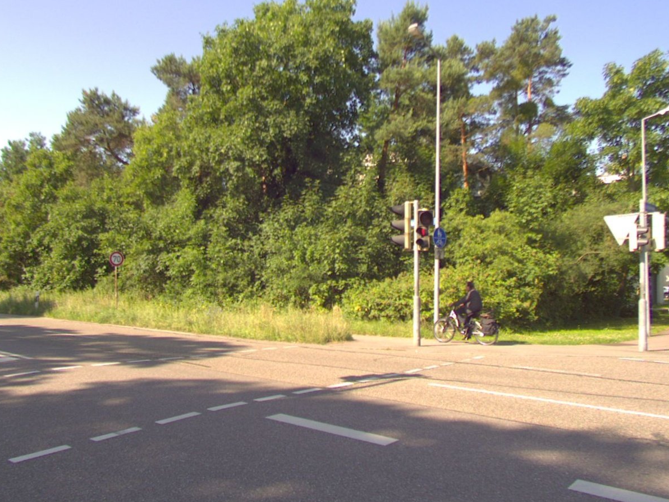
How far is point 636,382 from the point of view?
895 centimetres

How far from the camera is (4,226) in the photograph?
131 ft

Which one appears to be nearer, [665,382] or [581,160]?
[665,382]

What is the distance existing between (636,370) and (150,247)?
860 inches

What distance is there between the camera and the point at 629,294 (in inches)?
1109

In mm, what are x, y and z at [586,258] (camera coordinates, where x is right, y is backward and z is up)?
(10269, -24086, -322)

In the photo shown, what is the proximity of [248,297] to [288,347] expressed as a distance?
385 inches

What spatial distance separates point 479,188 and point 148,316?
22.8 metres

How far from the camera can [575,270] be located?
67.2 feet

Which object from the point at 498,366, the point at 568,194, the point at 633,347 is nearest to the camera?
the point at 498,366

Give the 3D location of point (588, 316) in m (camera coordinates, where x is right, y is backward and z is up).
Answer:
(10.73, -24.90, -2.74)

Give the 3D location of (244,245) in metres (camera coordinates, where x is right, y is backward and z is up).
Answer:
(-4.19, -25.62, 0.26)

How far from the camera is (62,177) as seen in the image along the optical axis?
39.6m

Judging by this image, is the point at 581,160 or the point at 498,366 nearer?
the point at 498,366

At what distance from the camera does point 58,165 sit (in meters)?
38.9

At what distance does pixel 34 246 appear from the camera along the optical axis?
122 ft

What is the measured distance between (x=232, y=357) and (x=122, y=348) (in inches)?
111

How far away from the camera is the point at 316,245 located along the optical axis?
21810 millimetres

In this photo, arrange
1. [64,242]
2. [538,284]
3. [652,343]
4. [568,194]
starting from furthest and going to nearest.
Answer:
[64,242] → [568,194] → [538,284] → [652,343]

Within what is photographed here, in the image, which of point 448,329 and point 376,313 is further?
point 376,313

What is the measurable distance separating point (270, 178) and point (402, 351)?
58.9 feet

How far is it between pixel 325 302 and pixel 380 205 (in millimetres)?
7182

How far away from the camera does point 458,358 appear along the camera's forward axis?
11.8 m
